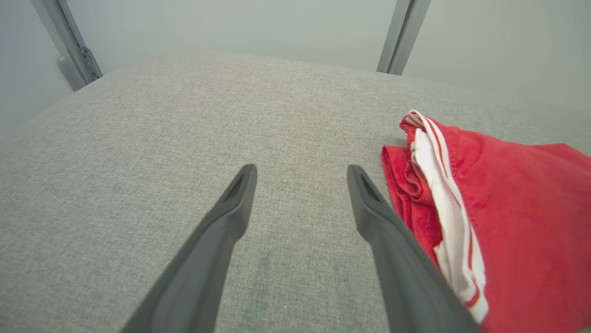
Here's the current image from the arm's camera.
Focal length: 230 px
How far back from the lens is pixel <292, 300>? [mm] 132 mm
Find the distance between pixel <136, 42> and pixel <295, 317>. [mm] 889 mm
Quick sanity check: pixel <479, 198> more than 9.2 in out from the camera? No
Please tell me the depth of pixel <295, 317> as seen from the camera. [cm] 13 cm
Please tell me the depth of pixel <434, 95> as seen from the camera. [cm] 32 cm
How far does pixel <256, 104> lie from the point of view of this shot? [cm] 27 cm
